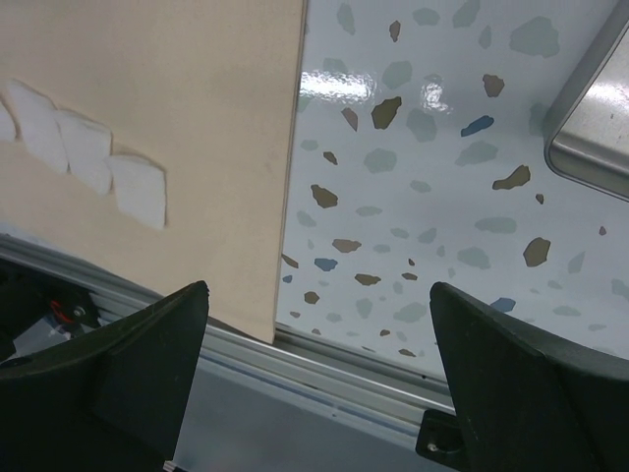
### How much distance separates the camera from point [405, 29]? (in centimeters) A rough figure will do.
18 cm

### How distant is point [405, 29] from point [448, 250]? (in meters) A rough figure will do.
0.12 m

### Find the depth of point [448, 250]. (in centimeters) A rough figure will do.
23 cm

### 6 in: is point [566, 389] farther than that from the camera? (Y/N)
N

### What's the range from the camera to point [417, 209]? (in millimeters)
228 mm

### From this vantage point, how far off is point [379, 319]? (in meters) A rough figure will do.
0.29 m

